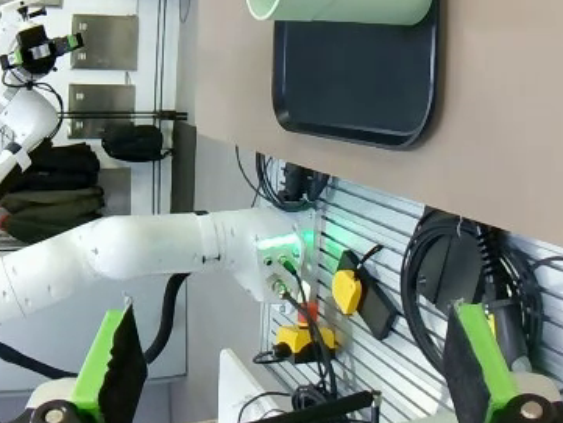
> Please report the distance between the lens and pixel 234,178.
342.3 cm
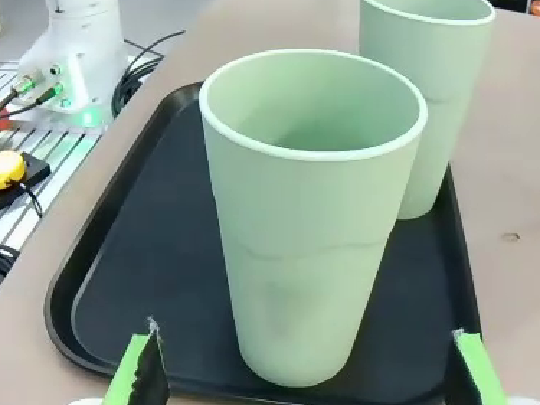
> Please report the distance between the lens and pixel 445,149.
33.4 cm
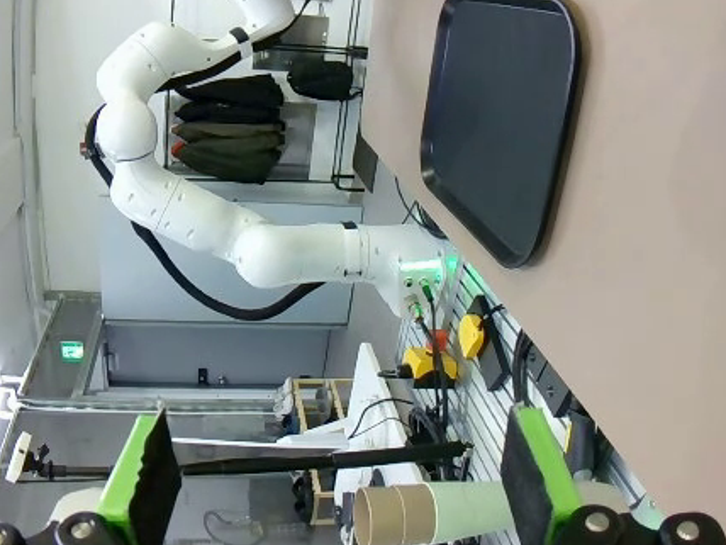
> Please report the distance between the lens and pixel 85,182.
415.9 cm
